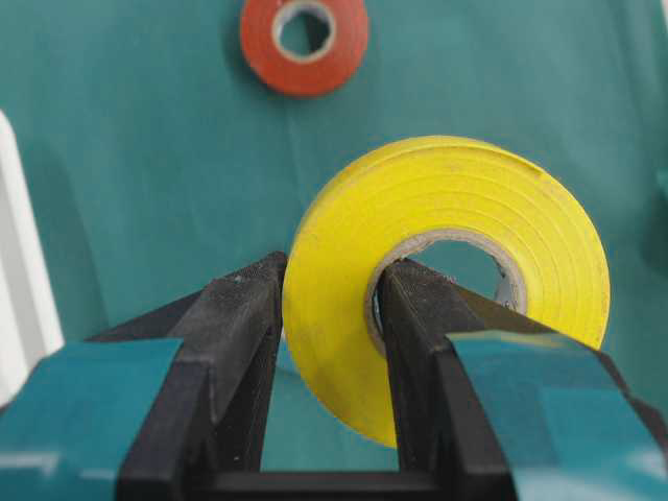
* **the surface at 330,365 depth estimate (cm):** 15.1
* **line length the surface at 506,70 to the surface at 330,365 (cm):** 31.1
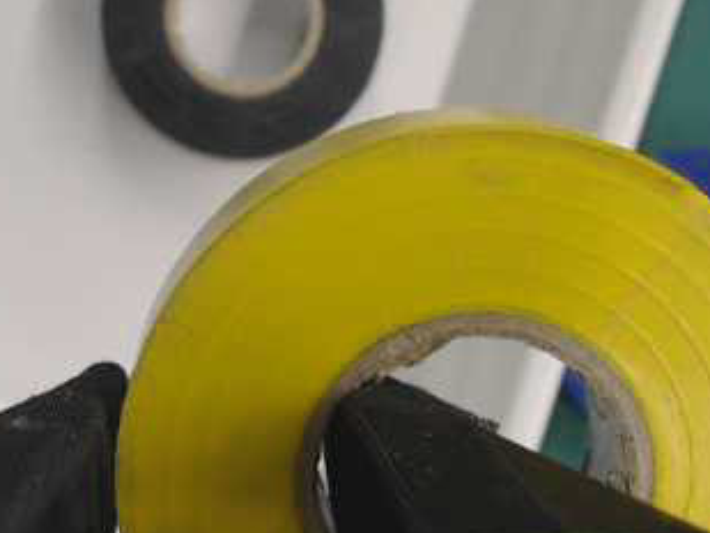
* **the surface at 449,63 depth estimate (cm):** 37.1
* **line length the surface at 242,400 to the surface at 522,527 (cm):** 4.8
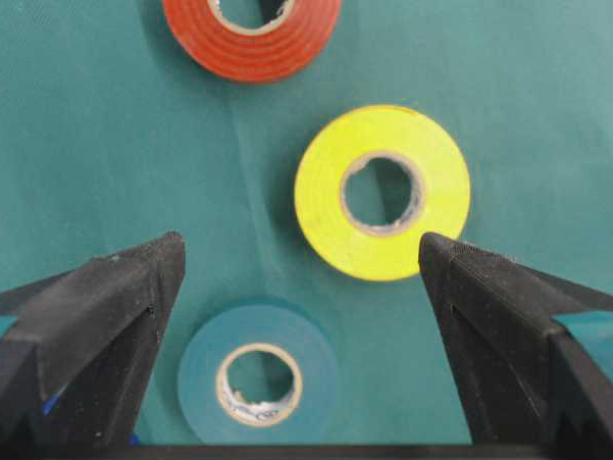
* **the surface at 279,352 depth estimate (cm):** 28.4
* **line length the surface at 509,352 to the surface at 448,208 (cm):** 16.7
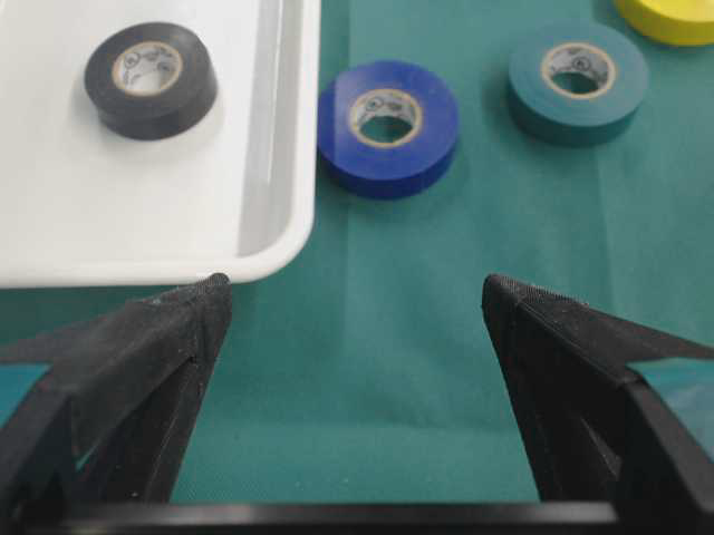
* **the surface at 349,68 depth estimate (cm):** 39.4
* **line length the surface at 209,360 to the surface at 193,26 (cm):** 31.3
